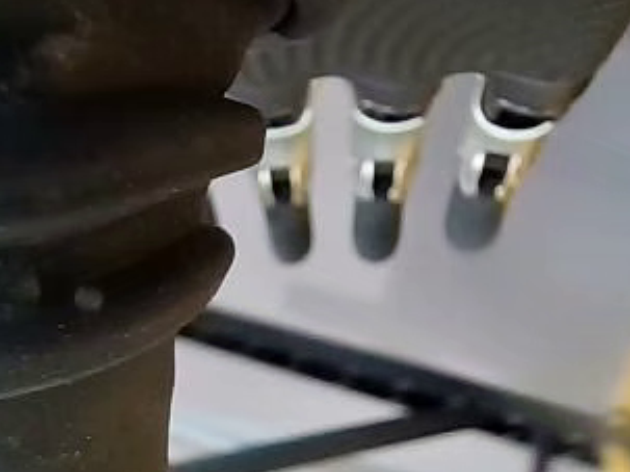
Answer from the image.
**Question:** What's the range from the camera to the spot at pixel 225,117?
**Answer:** Around 6.4 cm.

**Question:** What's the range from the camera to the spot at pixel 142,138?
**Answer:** Around 5.4 cm.

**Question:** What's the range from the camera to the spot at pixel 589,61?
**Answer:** Around 10.7 cm.

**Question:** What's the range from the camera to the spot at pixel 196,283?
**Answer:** Around 6.7 cm.

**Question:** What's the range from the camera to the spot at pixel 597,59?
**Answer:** Around 10.8 cm.

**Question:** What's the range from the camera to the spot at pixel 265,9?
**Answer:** Around 6.7 cm.

